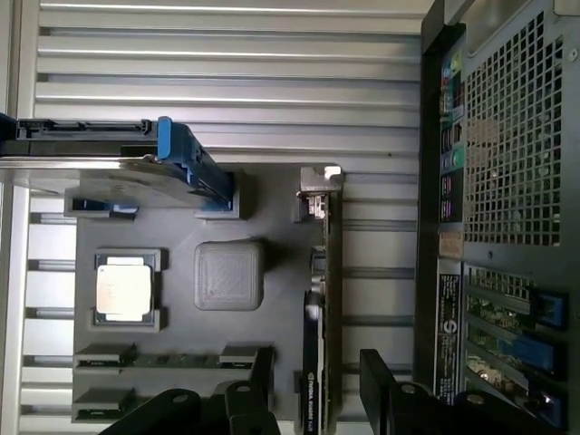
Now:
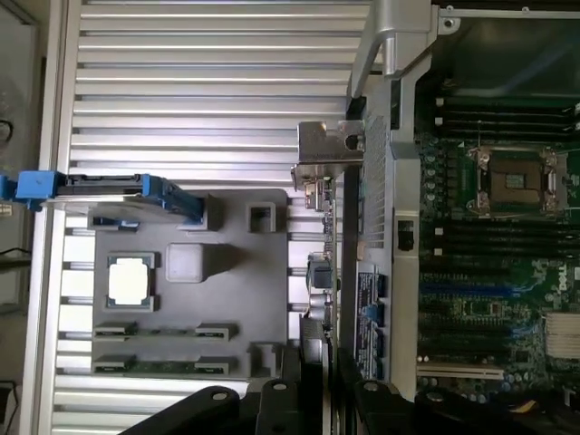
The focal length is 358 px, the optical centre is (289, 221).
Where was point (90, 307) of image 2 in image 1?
[68, 322]
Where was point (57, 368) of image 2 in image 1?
[22, 405]
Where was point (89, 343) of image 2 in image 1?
[68, 371]
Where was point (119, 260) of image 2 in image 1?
[110, 259]
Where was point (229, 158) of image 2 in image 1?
[260, 118]
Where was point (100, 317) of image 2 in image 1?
[84, 339]
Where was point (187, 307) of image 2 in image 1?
[205, 323]
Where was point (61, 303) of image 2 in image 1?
[26, 316]
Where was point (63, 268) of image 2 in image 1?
[29, 268]
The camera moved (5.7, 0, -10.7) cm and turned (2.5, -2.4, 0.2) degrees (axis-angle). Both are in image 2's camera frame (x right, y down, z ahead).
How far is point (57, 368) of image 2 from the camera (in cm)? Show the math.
Match in image 1: (22, 405)
Lens distortion: small
Without the rotation = (22, 405) rotated by (-2.5, 2.4, -0.2) degrees = (39, 420)
Shift in y = 420 - 368 = 52 px
Pixels from centre = 420 - 221 = 199 px
Depth = (focal length * move down - pixels from centre * move ahead) / shift = (358 * 0 - 199 * (-10.7)) / 52 = (0 - (-2129.3)) / 52 = 2129.3 / 52 = 40.9 cm
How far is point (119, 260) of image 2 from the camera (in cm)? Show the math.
Match in image 1: (110, 259)
Lens distortion: small
Without the rotation = (110, 259) rotated by (-2.5, 2.4, -0.2) degrees = (128, 275)
Shift in y = 275 - 260 = 15 px
Pixels from centre = 275 - 221 = 54 px
Depth = (focal length * move down - pixels from centre * move ahead) / shift = (358 * 0 - 54 * (-10.7)) / 15 = (0 - (-577.8)) / 15 = 577.8 / 15 = 38.5 cm
